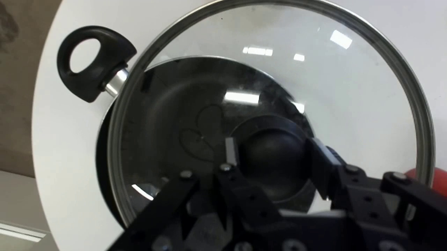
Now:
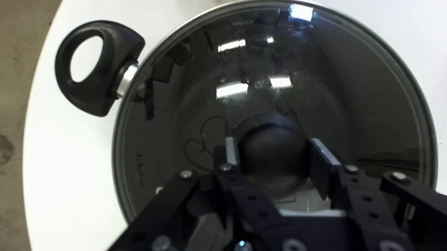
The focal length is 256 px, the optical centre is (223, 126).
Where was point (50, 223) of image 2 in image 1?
[48, 134]
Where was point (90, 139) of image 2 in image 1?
hidden
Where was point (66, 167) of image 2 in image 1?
[70, 95]
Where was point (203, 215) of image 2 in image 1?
on the gripper
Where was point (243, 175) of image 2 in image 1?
on the gripper
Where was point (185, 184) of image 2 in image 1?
on the gripper
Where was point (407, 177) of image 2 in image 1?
on the gripper
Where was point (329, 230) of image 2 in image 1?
on the gripper
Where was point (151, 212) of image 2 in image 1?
on the gripper
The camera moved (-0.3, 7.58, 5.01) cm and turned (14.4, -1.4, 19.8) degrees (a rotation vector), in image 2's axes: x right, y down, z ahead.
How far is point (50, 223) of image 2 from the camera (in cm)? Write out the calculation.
Same point in image 1: (48, 134)
Lens distortion: small
Corrected for the turn = (48, 134) rotated by (-14.4, 1.4, -19.8) degrees = (70, 261)
Shift in y = 261 - 223 = 38 px
Pixels from centre = 261 - 126 = 135 px
Depth = (focal length · move down - pixels from centre · move ahead) / shift = (256 · 7.58 - 135 · 5.01) / 38 = (1940.48 - 676.35) / 38 = 1264.13 / 38 = 33.3 cm
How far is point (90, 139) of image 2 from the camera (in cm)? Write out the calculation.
Same point in image 1: hidden, so can't triangulate
Estimated depth ≈ 33.5 cm
